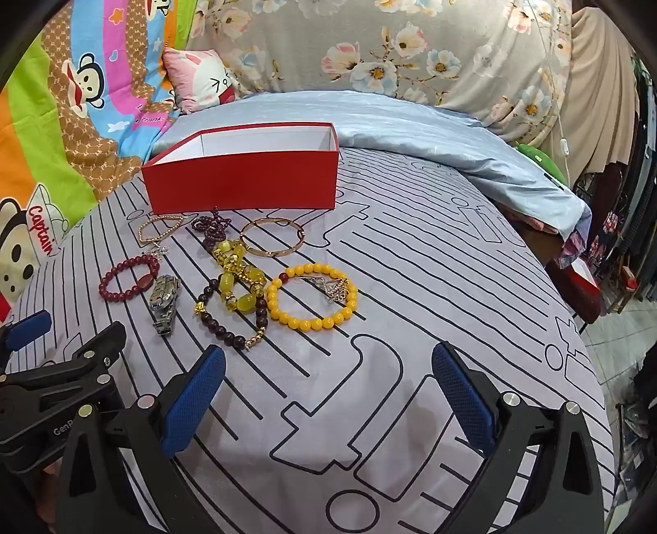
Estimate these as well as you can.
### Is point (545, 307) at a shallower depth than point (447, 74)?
Yes

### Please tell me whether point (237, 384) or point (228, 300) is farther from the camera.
point (228, 300)

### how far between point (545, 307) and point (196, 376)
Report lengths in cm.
27.5

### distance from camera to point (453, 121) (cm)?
91.0

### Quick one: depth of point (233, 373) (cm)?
13.4

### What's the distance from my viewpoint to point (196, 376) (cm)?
8.2

